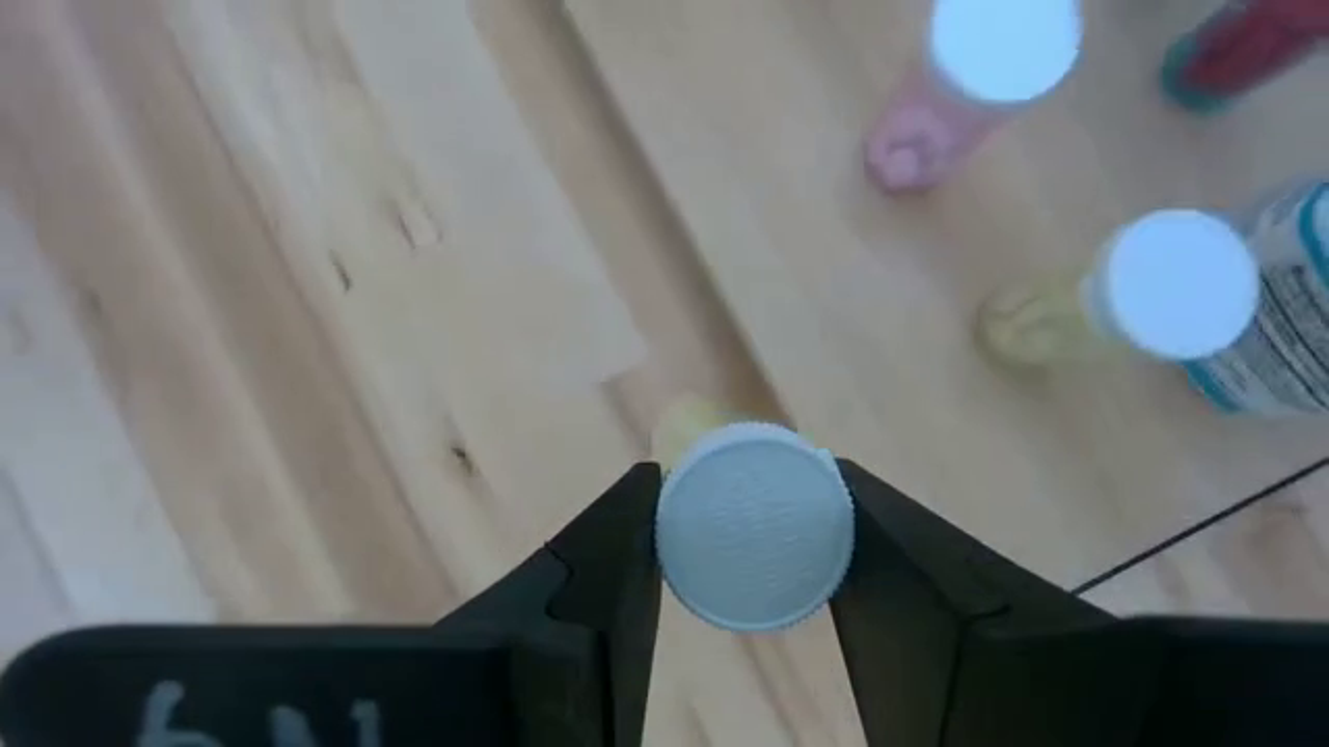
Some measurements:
Input: Would tapping the pink bottle located at 999,54 from the left move it closer to the middle of the image?
Output: no
Input: To make the white cap located at 754,515 bump the pink bottle located at 999,54 by a sideways shove, should the shove go leftward or rightward, as the camera sees it?
Output: rightward
